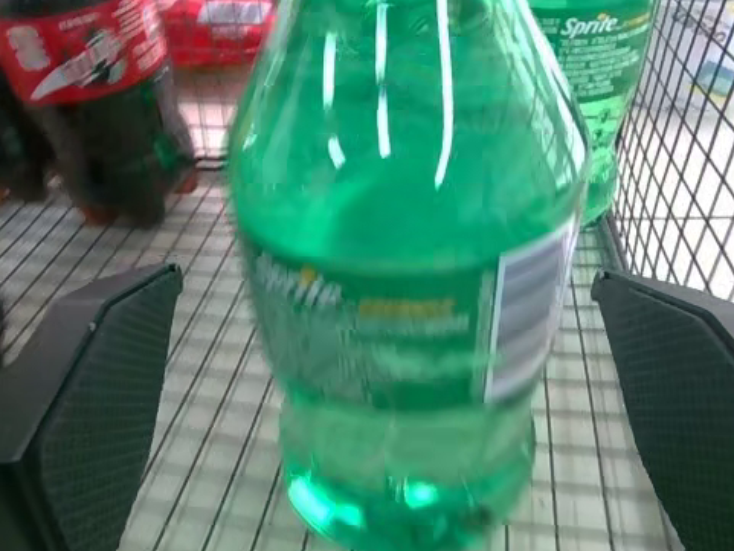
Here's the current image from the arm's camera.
how far between the surface at (733, 400) and the surface at (28, 290)
Options: 14 cm | 7 cm | 26 cm | 4 cm
Answer:
26 cm
Could you tell me how far apart the surface at (83, 270) and the surface at (544, 470) really are?
Options: 10 cm | 20 cm
Answer:
20 cm
which one is more distant the surface at (371, 382) or the surface at (733, 400)
Options: the surface at (733, 400) | the surface at (371, 382)
Answer:
the surface at (371, 382)
So which is further, the surface at (544, 470) or the surface at (678, 487)?
Options: the surface at (678, 487) | the surface at (544, 470)
Answer:
the surface at (544, 470)
Looking at this photo, what's the depth of the surface at (83, 270)?
Options: 26 cm | 37 cm
Answer:
26 cm
Depth reading at the surface at (266, 399)?
Options: 21 cm | 10 cm | 14 cm | 30 cm
Answer:
21 cm
What's the camera depth reading for the surface at (28, 290)?
Options: 51 cm | 25 cm
Answer:
25 cm
